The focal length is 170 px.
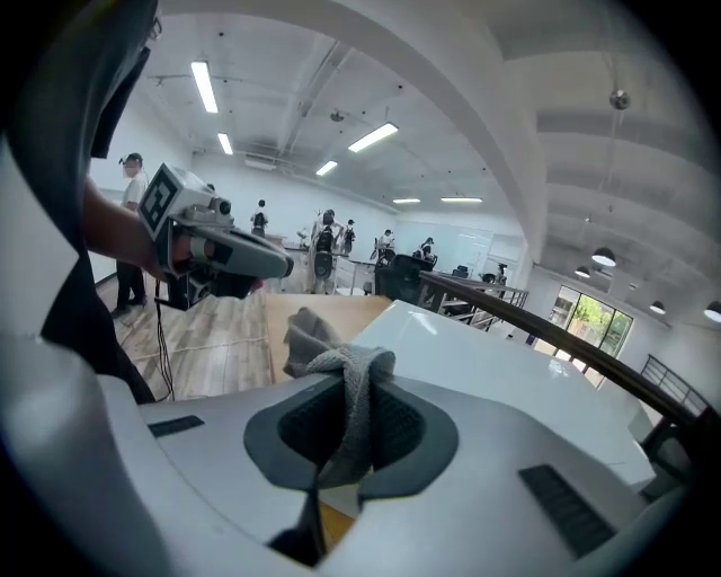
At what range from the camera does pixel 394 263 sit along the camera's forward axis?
4.104ft

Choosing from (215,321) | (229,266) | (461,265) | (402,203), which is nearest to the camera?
(229,266)

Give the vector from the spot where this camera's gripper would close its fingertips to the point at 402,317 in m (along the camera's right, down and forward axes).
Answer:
(0.081, 0.000, 0.188)

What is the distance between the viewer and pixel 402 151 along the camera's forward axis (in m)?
3.63

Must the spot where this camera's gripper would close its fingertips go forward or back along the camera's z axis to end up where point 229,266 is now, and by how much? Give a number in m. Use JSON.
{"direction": "forward", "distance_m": 0.043}

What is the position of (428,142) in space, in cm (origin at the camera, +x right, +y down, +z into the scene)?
(149.3, -318.0, 296.6)

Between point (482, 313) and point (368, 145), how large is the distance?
4538 millimetres

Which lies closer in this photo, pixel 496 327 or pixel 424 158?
pixel 496 327

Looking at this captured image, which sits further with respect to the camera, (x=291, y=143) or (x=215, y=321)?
(x=291, y=143)

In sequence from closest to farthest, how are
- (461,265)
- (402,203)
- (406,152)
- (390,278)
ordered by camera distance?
(390,278), (406,152), (461,265), (402,203)

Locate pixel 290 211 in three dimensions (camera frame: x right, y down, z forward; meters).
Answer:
(-2.201, -2.360, 4.872)

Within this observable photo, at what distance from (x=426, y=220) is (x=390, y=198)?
1.74m

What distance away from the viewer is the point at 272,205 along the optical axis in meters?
4.59

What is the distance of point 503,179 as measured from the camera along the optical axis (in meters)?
1.33

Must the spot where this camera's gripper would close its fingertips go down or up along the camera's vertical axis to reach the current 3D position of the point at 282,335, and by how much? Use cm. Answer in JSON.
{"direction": "down", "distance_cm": 11.6}

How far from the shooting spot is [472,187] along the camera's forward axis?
4.00m

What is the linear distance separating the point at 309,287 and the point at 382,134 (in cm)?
270.3

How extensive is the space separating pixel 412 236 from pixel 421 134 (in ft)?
11.60

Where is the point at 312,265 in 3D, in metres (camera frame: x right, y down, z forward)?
(-0.782, -0.350, 2.714)

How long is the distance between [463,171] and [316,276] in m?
4.64

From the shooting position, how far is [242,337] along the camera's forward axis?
4.866 feet

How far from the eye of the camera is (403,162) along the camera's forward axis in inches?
165.27

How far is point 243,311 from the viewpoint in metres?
1.90

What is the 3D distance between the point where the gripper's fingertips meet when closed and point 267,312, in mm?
679

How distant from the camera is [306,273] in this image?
2.78 m

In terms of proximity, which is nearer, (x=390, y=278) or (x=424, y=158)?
(x=390, y=278)

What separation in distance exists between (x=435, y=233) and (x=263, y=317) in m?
5.54
